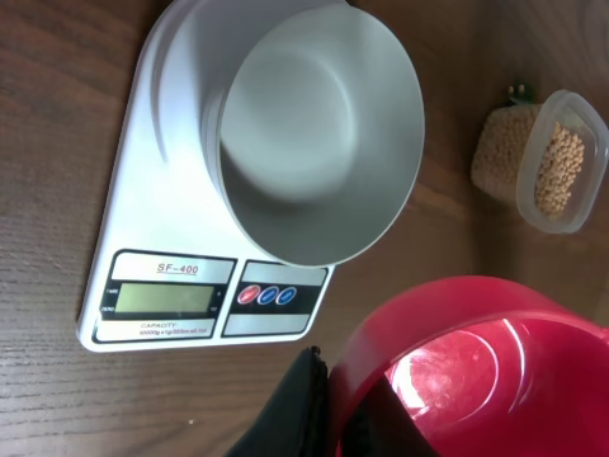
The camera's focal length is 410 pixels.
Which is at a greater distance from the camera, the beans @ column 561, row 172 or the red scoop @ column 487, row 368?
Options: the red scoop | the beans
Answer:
the beans
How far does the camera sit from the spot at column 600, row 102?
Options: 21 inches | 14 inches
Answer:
21 inches
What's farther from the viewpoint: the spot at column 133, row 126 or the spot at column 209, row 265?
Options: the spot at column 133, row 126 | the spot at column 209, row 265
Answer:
the spot at column 209, row 265
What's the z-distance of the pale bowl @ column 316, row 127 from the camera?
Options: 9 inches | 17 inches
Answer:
9 inches
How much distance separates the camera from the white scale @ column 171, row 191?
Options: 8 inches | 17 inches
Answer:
8 inches
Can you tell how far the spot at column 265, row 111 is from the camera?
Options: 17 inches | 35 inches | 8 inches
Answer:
8 inches
